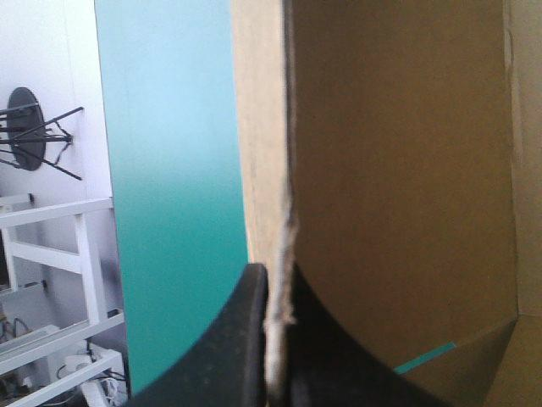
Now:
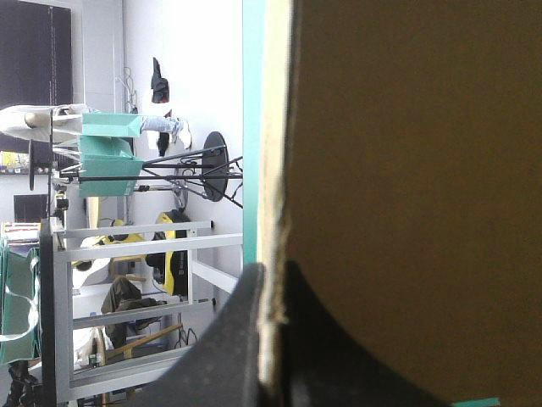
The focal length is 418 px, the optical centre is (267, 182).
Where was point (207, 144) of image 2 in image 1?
[12, 102]
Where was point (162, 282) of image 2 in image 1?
out of view
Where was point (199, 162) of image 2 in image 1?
[4, 124]
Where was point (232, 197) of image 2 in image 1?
[55, 163]
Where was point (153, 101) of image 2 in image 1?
out of view
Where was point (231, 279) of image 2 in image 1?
[66, 254]
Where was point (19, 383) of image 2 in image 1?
out of view
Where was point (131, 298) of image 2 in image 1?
out of view
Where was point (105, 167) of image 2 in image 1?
out of view
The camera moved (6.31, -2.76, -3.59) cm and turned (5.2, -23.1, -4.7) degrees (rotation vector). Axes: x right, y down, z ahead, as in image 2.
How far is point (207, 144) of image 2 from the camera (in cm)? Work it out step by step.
Match in image 1: (12, 102)
Lens distortion: small
With the camera's turn undone = (12, 102) rotated by (-5.2, 23.1, 4.7) degrees = (212, 138)
Shift in y = 138 − 144 = -6 px, too small to triangulate
Depth by eye ≈ 287.1 cm
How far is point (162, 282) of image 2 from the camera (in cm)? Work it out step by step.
Match in image 1: out of view, so can't triangulate
Depth by eye ≈ 328.2 cm
